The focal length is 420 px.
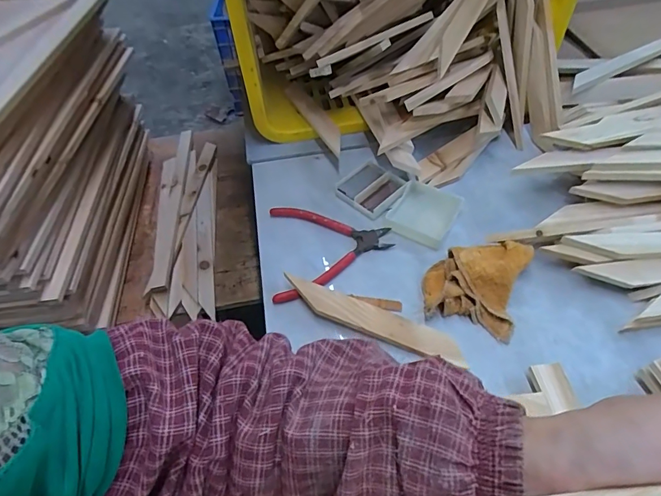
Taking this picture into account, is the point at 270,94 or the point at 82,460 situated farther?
the point at 270,94

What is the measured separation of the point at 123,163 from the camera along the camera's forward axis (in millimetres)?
800

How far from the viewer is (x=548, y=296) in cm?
44.2

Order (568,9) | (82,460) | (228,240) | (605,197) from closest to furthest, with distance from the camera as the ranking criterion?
(82,460), (605,197), (568,9), (228,240)

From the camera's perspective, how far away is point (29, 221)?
1.641ft

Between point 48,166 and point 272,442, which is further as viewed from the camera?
point 48,166

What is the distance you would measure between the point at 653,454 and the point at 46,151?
62.0 cm

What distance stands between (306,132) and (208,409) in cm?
46.5

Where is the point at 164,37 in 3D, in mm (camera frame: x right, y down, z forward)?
(-931, -1181, 2378)

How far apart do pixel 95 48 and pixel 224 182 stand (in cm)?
36.1

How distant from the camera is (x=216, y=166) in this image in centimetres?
94.6

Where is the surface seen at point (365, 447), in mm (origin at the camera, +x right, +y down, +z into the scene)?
(16, 91, 194)

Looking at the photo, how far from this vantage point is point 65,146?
563 mm

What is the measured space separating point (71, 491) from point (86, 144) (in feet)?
1.902

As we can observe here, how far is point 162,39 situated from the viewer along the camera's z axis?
237.7cm

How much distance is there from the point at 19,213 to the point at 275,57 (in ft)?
1.274

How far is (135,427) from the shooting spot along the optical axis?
0.207 metres

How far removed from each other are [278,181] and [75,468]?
0.444 meters

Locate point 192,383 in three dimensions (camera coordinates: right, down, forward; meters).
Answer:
(-0.069, 0.068, 0.214)

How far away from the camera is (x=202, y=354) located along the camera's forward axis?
9.20 inches

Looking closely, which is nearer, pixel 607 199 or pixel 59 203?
pixel 607 199

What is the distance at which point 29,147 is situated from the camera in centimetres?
48.8

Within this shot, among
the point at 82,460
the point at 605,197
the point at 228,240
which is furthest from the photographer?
the point at 228,240
